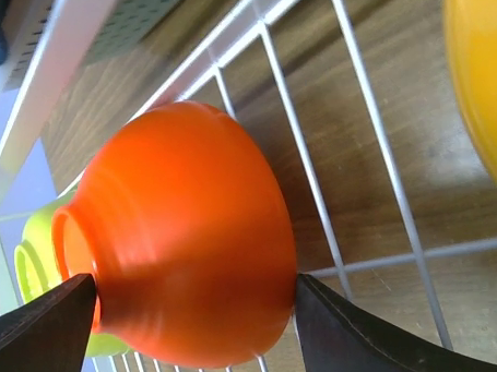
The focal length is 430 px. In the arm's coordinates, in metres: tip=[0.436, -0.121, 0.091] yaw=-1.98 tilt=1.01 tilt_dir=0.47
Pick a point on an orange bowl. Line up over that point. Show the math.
Orange bowl: pixel (176, 219)
Spot straight below the gripper: (193, 284)
Error right in the picture: about 0.003 m
Error up in the picture: about 0.025 m
Picture right, in the arm's axes = (cos(yaw), sin(yaw)) = (cos(-1.98), sin(-1.98)) = (-0.398, -0.917)
Picture up, in the arm's axes = (-sin(yaw), cos(yaw)) = (0.917, -0.398)
Move = error right * picture right + error up * picture up = 0.003 * (-0.398, -0.917) + 0.025 * (0.917, -0.398) = (0.022, -0.013) m
New position = tip + move = (0.436, -0.121) + (0.022, -0.013) = (0.458, -0.134) m
Length of the move = sqrt(0.022^2 + (-0.013)^2) = 0.026 m
Lined up before the move (within 0.02 m)? 0.026 >= 0.02, so no
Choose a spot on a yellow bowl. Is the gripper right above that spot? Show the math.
Yellow bowl: pixel (37, 272)
Spot straight below the gripper: (193, 284)
Error right in the picture: about -0.116 m
Error up in the picture: about -0.029 m (measured parallel to the ground, though from here the point appears above the landing spot)
Picture right, in the arm's axes = (cos(yaw), sin(yaw)) = (cos(-1.98), sin(-1.98)) = (-0.398, -0.917)
Picture up, in the arm's axes = (-sin(yaw), cos(yaw)) = (0.917, -0.398)
Move = error right * picture right + error up * picture up = -0.116 * (-0.398, -0.917) + (-0.029) * (0.917, -0.398) = (0.020, 0.118) m
New position = tip + move = (0.436, -0.121) + (0.020, 0.118) = (0.456, -0.003) m
Length of the move = sqrt(0.020^2 + 0.118^2) = 0.120 m
Lined up (within 0.02 m)? 0.120 >= 0.02, so no
